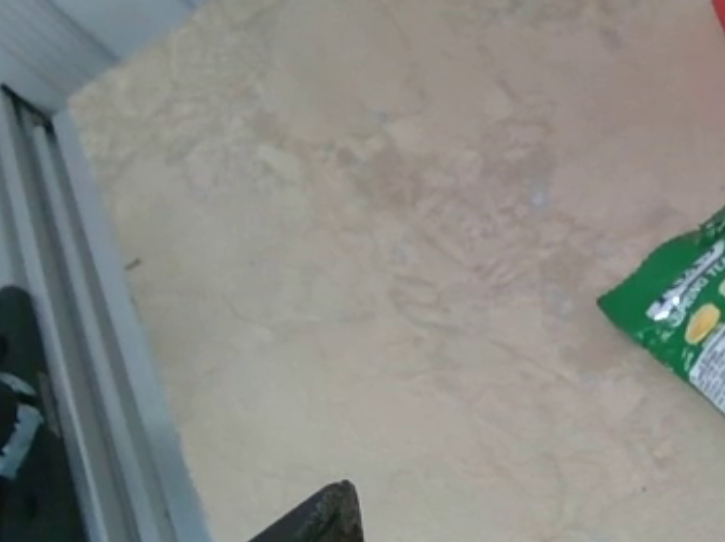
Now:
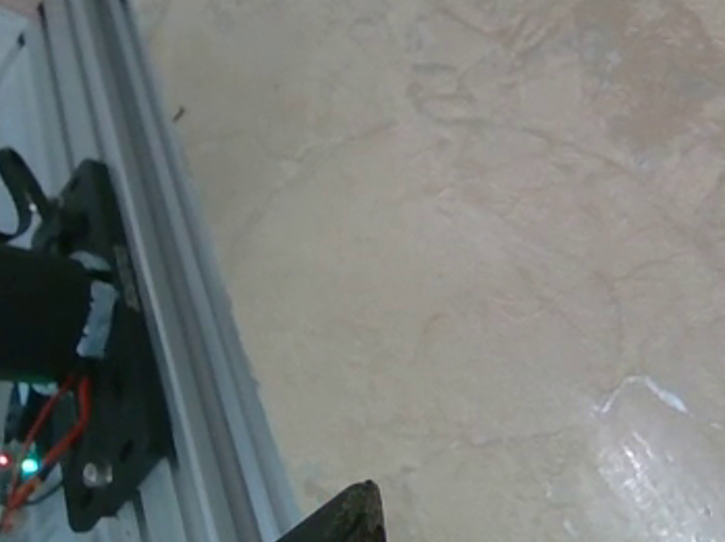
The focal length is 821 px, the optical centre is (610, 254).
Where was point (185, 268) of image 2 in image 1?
[119, 404]
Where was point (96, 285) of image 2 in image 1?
[23, 408]
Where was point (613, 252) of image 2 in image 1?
[559, 440]
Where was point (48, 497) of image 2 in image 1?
out of view
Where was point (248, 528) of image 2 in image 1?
out of view
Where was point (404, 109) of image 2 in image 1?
[384, 306]
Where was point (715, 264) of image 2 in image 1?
[635, 457]
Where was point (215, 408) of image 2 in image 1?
[142, 535]
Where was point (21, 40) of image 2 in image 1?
out of view
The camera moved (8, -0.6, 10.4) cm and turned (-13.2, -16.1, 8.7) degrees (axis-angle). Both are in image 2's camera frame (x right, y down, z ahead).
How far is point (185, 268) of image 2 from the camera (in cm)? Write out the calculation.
In image 1: (119, 404)
Lens distortion: small
Without the rotation = (119, 404) rotated by (13.2, 16.1, -8.7) degrees = (410, 254)
Shift in x = 410 - 185 = 225 px
Pixels from centre = 410 - 610 = -200 px
Depth = (focal length * move right - pixels from centre * move ahead) / shift = (821 * 8 - (-200) * 10.4) / 225 = (6568 - (-2080)) / 225 = 8648 / 225 = 38.4 cm
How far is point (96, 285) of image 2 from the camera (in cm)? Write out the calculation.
In image 1: (23, 408)
Lens distortion: small
Without the rotation = (23, 408) rotated by (13.2, 16.1, -8.7) degrees = (340, 266)
Shift in x = 340 - 96 = 244 px
Pixels from centre = 340 - 610 = -270 px
Depth = (focal length * move right - pixels from centre * move ahead) / shift = (821 * 8 - (-270) * 10.4) / 244 = (6568 - (-2808)) / 244 = 9376 / 244 = 38.4 cm
